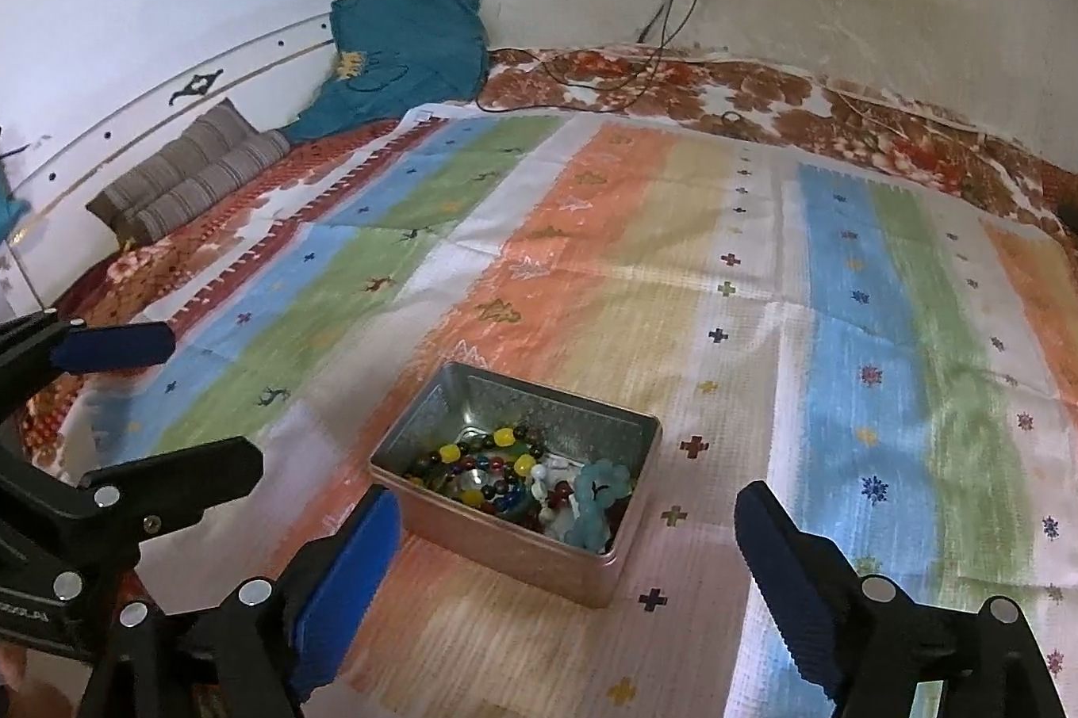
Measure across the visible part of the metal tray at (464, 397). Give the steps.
Actual size ~ 10.8 cm
Opposite edges: (479, 563), (543, 386)
Size in the image = sqrt((543 - 479)**2 + (563 - 386)**2) = 188 px
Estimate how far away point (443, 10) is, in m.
0.919
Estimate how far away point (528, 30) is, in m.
0.980
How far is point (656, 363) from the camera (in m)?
0.379
